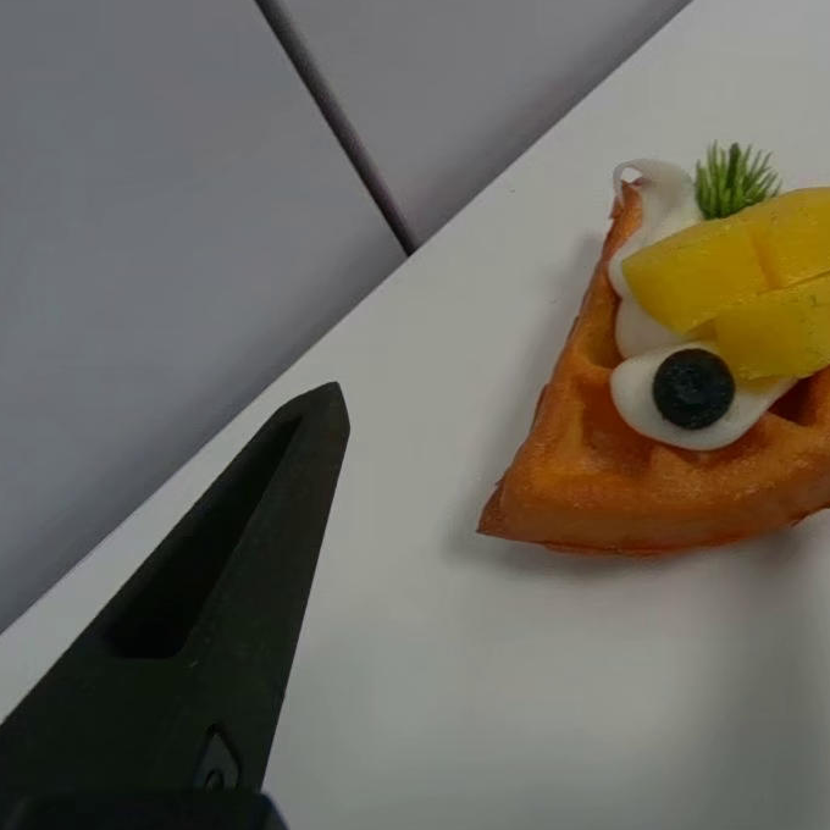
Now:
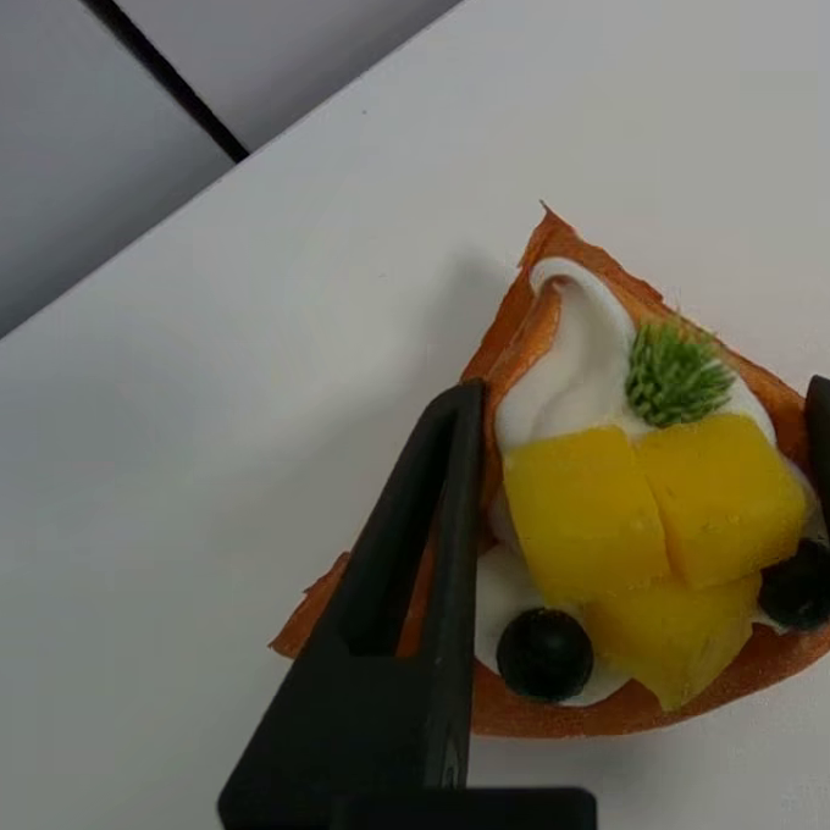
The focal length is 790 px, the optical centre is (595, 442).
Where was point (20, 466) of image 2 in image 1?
hidden
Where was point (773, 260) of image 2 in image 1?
out of view
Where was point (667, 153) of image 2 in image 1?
hidden
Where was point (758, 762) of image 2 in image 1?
out of view
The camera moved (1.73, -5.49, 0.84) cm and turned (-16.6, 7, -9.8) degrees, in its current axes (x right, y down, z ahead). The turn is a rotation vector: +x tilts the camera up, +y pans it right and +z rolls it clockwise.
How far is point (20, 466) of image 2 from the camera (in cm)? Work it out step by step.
Same point in image 1: hidden, so can't triangulate
Depth by eye ≈ 16.6 cm
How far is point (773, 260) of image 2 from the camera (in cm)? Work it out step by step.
Same point in image 1: out of view, so can't triangulate
Depth by eye ≈ 17.3 cm
